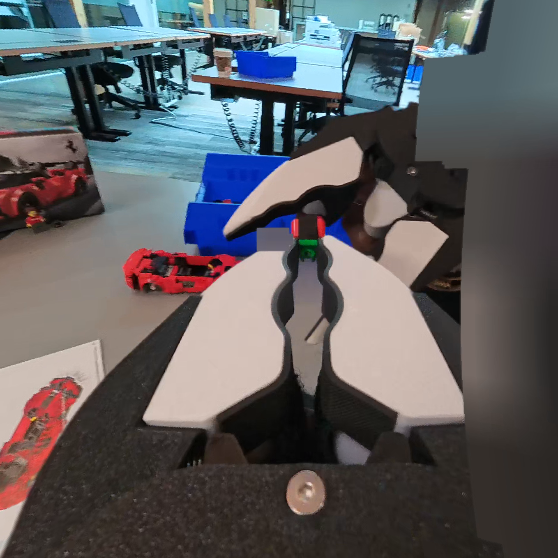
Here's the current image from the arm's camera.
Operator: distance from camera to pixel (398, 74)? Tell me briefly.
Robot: Measured from the camera, pixel (398, 74) is 2.198 metres away.
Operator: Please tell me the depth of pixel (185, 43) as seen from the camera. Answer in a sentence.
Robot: From the viewpoint of this photo, pixel (185, 43) is 3.905 metres away.
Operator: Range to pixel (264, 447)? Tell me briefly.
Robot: From the lens, pixel (264, 447) is about 0.295 metres away.
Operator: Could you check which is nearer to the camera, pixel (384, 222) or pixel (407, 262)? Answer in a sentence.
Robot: Out of pixel (384, 222) and pixel (407, 262), closest to the camera is pixel (407, 262).
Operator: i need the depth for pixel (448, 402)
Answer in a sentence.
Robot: In this image, the depth of pixel (448, 402) is roughly 0.065 metres.
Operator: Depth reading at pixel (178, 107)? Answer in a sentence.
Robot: From the look of it, pixel (178, 107) is 4.187 metres from the camera.
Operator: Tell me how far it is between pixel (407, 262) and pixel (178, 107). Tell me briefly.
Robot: distance from pixel (407, 262) to pixel (178, 107) is roughly 4.752 metres
